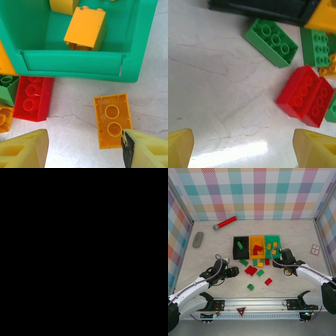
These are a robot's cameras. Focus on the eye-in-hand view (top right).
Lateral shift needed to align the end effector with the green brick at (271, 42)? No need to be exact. Right by 3 cm.
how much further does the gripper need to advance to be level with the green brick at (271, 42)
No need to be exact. 9 cm.
